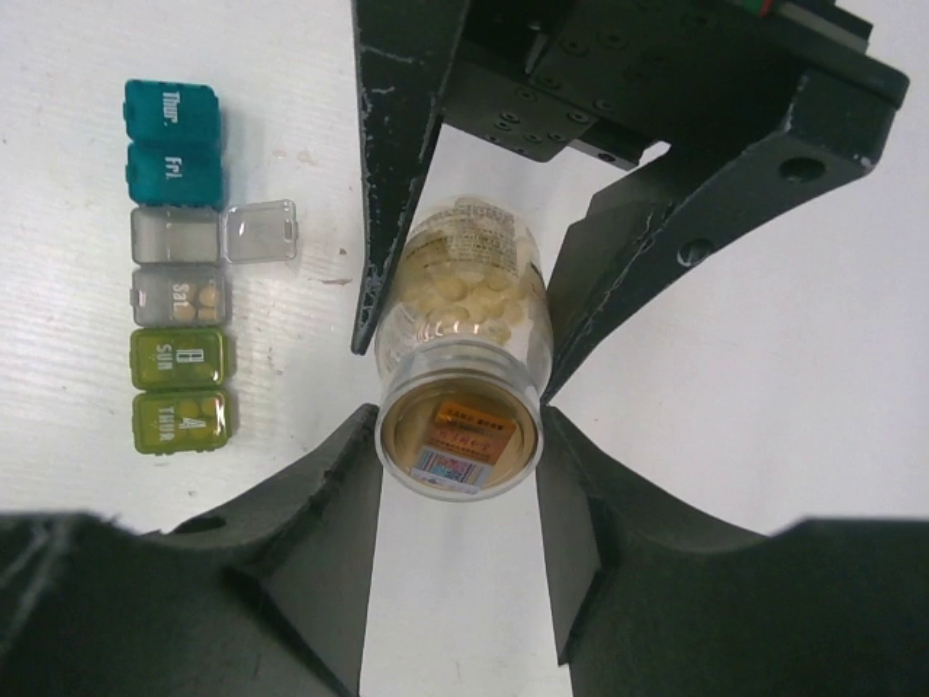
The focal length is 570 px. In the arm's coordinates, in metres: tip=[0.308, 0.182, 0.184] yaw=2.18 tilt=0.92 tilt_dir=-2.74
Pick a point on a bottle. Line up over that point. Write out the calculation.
Bottle: pixel (462, 341)
Going straight down, the gripper lands at: (461, 419)
Error right in the image ≈ -0.003 m
Error up in the image ≈ 0.019 m
Image right, in the arm's axes = (cos(yaw), sin(yaw)) = (cos(2.18), sin(2.18)) = (-0.572, 0.820)
Image up, in the arm's axes = (-sin(yaw), cos(yaw)) = (-0.820, -0.572)
Move = error right * image right + error up * image up = -0.003 * (-0.572, 0.820) + 0.019 * (-0.820, -0.572) = (-0.014, -0.013) m
New position = tip + move = (0.308, 0.182) + (-0.014, -0.013) = (0.294, 0.169) m
Length of the move = sqrt((-0.014)^2 + (-0.013)^2) = 0.019 m
Already lined up (within 0.02 m)? 0.019 < 0.02, so yes
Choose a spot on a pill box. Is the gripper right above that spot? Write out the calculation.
Pill box: pixel (172, 421)
Going straight down, the gripper lands at: (461, 419)
Error right in the image ≈ -0.101 m
Error up in the image ≈ -0.014 m
Image right, in the arm's axes = (cos(yaw), sin(yaw)) = (cos(2.18), sin(2.18)) = (-0.572, 0.820)
Image up, in the arm's axes = (-sin(yaw), cos(yaw)) = (-0.820, -0.572)
Move = error right * image right + error up * image up = -0.101 * (-0.572, 0.820) + (-0.014) * (-0.820, -0.572) = (0.069, -0.075) m
New position = tip + move = (0.308, 0.182) + (0.069, -0.075) = (0.377, 0.107) m
Length of the move = sqrt(0.069^2 + (-0.075)^2) = 0.102 m
Lined up (within 0.02 m)? 0.102 >= 0.02, so no
